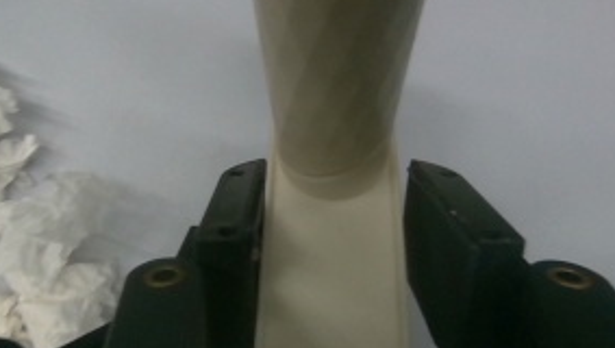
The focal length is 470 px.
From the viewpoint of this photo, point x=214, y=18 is 24.0 cm away.
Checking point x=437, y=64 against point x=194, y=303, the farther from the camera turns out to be point x=437, y=64.
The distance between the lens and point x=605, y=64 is 23.0 cm.
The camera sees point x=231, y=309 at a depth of 7.7 cm.
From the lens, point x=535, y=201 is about 19.2 cm away.
